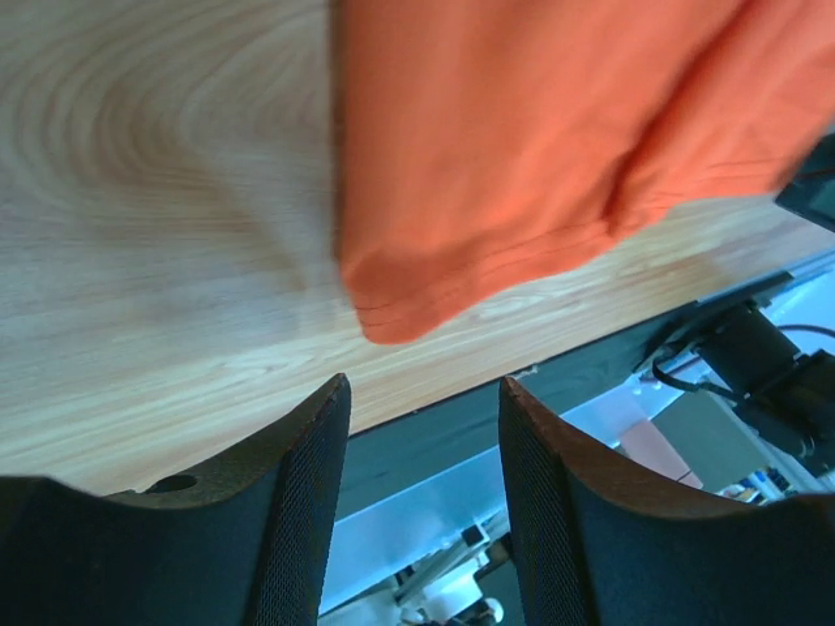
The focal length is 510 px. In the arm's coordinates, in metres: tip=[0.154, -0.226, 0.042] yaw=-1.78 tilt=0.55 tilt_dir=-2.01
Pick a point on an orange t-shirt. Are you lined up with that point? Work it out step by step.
Orange t-shirt: pixel (522, 129)
Going straight down, the gripper lands at: (390, 337)
Gap right in the picture: about 0.043 m
Gap up in the picture: about 0.057 m
Picture right, in the arm's axes = (cos(yaw), sin(yaw)) = (cos(-1.78), sin(-1.78)) = (-0.208, -0.978)
Picture up, in the arm's axes = (-sin(yaw), cos(yaw)) = (0.978, -0.208)
Move = gap right * picture right + gap up * picture up = 0.043 * (-0.208, -0.978) + 0.057 * (0.978, -0.208) = (0.047, -0.054) m
Target = tip + move = (0.154, -0.226) + (0.047, -0.054) = (0.201, -0.280) m
Length of the move = sqrt(0.047^2 + (-0.054)^2) = 0.072 m
Lined up (within 0.02 m)? 0.072 >= 0.02, so no
